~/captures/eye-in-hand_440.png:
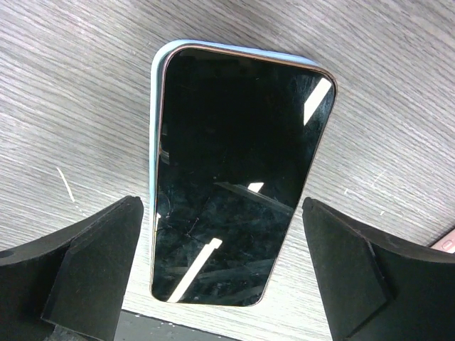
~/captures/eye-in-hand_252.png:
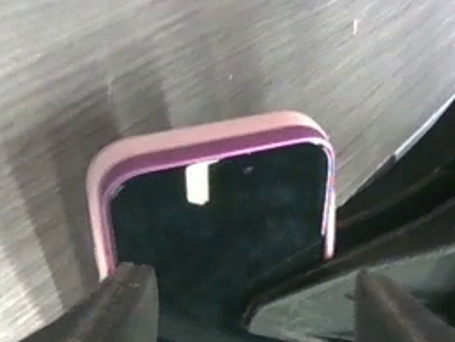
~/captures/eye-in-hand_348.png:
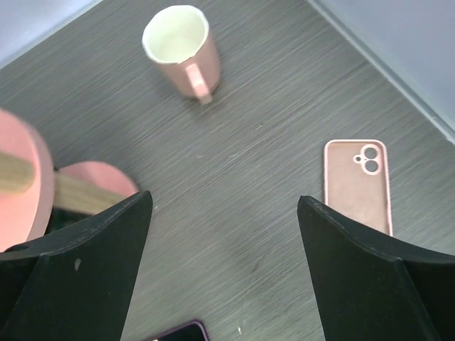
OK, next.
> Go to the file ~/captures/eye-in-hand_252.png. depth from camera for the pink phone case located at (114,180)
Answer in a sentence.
I'd say 18.5 cm.
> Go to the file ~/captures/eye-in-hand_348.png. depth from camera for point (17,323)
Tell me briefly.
Depth: 6.1 cm.
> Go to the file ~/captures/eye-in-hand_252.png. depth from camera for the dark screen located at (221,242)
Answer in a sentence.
I'd say 20.9 cm.
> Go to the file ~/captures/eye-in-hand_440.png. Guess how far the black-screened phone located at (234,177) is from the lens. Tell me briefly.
Estimated at 14.0 cm.
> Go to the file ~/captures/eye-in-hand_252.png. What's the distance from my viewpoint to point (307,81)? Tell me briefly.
Looks like 33.7 cm.
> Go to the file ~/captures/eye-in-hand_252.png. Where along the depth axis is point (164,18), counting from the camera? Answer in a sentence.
That's 25.1 cm.
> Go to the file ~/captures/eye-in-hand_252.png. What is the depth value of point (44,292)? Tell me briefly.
Estimated at 22.7 cm.
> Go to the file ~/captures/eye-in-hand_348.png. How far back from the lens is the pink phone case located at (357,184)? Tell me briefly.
Close to 35.5 cm.
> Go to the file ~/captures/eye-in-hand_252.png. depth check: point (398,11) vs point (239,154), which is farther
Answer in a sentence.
Point (398,11) is the more distant one.
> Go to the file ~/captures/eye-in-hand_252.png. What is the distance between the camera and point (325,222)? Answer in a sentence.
Point (325,222) sits about 22.2 cm away.
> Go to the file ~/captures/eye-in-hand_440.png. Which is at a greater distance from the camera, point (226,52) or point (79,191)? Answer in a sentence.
It would be point (79,191).
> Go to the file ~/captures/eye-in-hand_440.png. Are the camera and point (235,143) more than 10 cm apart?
yes
